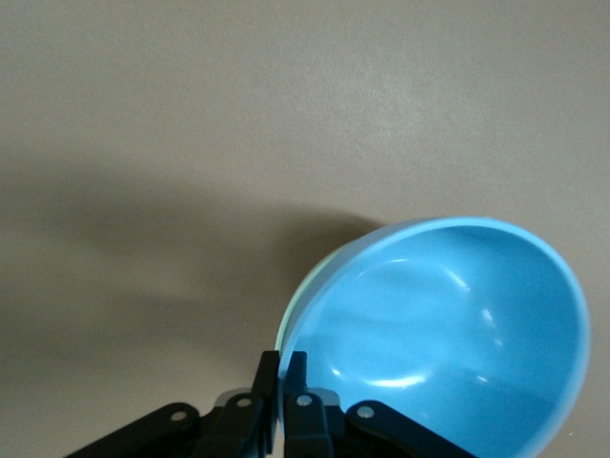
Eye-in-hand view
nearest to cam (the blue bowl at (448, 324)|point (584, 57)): The blue bowl at (448, 324)
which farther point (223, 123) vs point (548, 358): Point (223, 123)
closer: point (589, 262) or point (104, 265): Point (104, 265)
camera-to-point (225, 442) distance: 9 cm
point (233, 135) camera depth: 21 cm
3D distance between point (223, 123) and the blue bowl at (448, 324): 16 cm
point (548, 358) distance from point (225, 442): 14 cm
